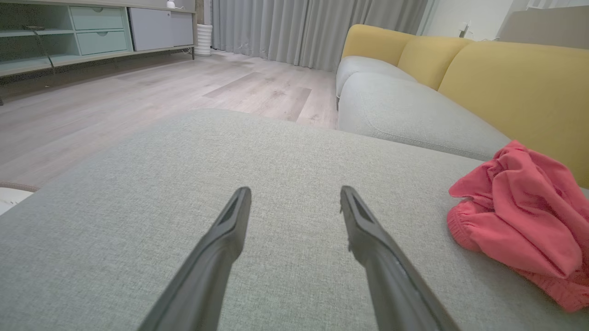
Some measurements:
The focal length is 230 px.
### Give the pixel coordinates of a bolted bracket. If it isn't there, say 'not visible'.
not visible

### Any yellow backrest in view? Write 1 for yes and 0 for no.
1

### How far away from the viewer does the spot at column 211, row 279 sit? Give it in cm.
About 6.4cm.

